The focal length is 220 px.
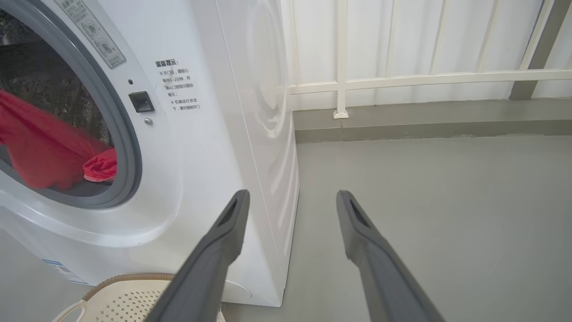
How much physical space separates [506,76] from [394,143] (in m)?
0.596

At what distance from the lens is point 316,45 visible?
1089mm

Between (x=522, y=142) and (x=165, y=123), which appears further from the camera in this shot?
(x=522, y=142)

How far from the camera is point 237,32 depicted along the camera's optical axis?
0.255 m

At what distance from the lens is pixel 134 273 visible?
46.7 centimetres

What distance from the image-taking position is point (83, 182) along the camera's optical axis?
1.272ft

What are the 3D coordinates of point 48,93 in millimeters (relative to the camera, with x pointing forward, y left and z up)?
(506, 583, 212)

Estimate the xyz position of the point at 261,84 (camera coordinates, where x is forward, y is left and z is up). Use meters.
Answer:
(0.351, 0.040, 0.154)

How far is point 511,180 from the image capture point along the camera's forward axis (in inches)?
29.16

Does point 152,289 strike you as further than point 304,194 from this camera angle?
No

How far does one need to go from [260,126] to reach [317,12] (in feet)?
3.249

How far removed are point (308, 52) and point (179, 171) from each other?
1.084 meters

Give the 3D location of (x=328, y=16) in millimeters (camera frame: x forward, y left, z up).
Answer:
(1015, -200, 771)

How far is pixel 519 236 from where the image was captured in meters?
0.567

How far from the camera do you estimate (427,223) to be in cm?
64.4

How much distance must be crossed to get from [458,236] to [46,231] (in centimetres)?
97.9

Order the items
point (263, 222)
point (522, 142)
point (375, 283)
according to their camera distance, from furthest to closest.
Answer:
point (522, 142) > point (263, 222) > point (375, 283)

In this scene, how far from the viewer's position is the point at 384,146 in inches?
40.59

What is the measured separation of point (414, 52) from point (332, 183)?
31.78 inches

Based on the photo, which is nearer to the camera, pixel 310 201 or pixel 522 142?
pixel 310 201

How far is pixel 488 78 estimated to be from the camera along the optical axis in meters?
0.966

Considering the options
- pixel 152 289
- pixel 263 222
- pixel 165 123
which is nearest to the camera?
pixel 165 123

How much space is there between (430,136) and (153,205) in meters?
1.153
